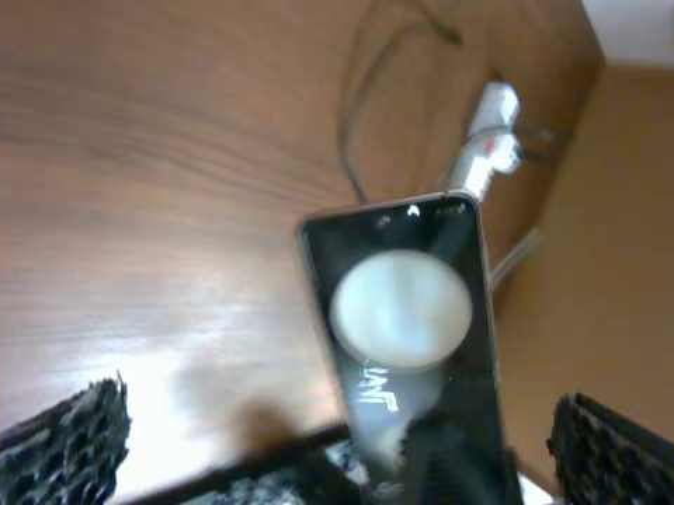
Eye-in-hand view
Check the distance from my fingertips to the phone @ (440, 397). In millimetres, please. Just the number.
137
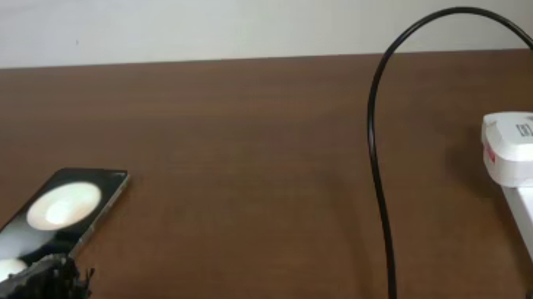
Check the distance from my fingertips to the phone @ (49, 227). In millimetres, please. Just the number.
343
